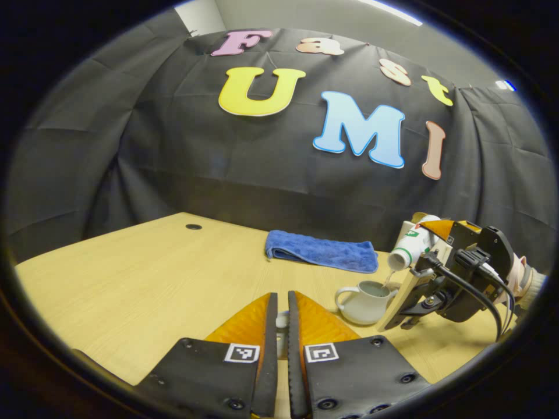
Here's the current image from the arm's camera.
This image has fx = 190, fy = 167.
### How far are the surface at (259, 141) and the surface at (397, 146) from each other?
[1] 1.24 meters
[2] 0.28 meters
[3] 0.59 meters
[3]

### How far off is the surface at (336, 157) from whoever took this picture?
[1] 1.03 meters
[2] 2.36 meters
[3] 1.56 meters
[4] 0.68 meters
[4]

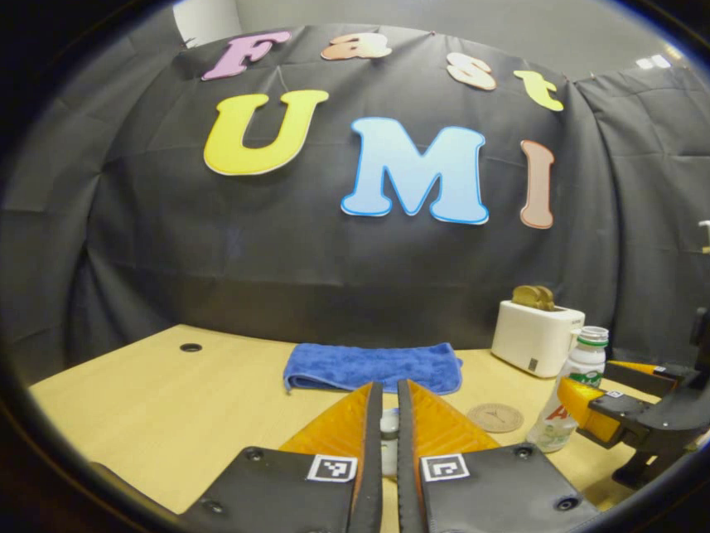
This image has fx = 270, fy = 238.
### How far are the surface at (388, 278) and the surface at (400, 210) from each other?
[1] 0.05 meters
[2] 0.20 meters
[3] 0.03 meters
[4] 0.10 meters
[2]

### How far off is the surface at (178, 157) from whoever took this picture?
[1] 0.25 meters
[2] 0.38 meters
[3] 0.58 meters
[3]

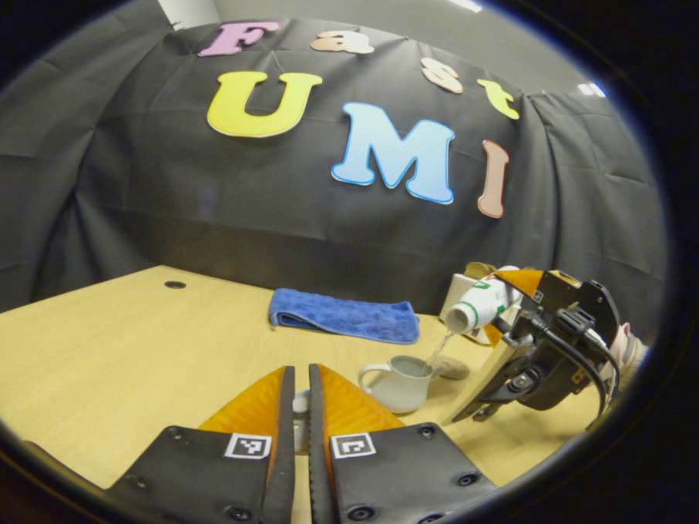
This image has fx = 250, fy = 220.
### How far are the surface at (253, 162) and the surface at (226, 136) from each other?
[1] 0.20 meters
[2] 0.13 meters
[2]

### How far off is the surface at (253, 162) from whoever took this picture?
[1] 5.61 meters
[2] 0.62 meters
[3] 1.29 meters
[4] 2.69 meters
[2]

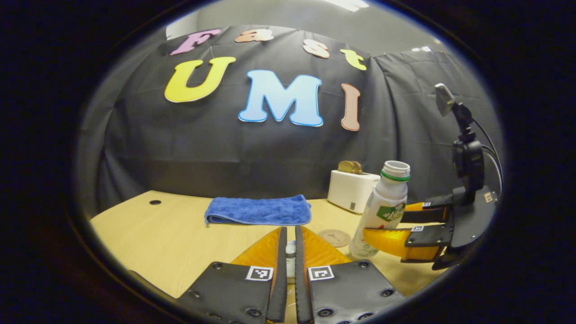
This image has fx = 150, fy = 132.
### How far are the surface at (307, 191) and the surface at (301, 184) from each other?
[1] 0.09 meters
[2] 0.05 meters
[2]

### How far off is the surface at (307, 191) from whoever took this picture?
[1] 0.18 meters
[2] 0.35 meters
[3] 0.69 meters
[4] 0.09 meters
[3]

